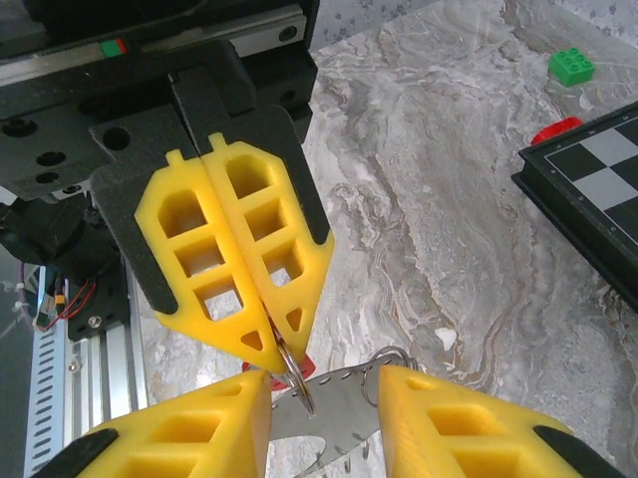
Q: Estimate the distance that separates the keys at <293, 370> and pixel <376, 309>.
A: 0.293 meters.
Q: How far does pixel <376, 309> lie from the point of view of this shot?
A: 0.391 meters.
Q: How far off is the keys at <293, 370> from whoever took this picture?
A: 0.106 meters.
